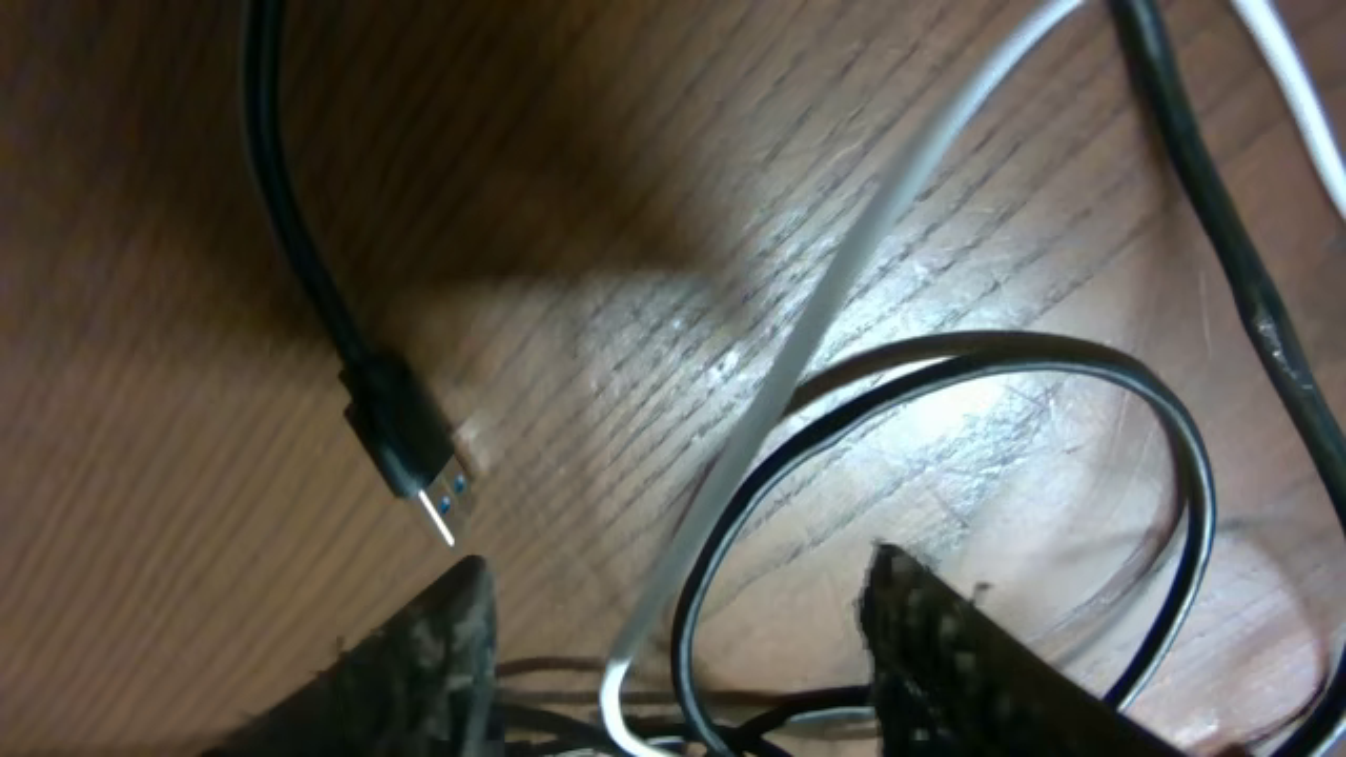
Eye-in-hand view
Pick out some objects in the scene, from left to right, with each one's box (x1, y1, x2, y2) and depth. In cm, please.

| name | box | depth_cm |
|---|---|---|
| black USB cable | [242, 0, 471, 547] | 11.4 |
| white cable | [599, 0, 1083, 757] | 10.9 |

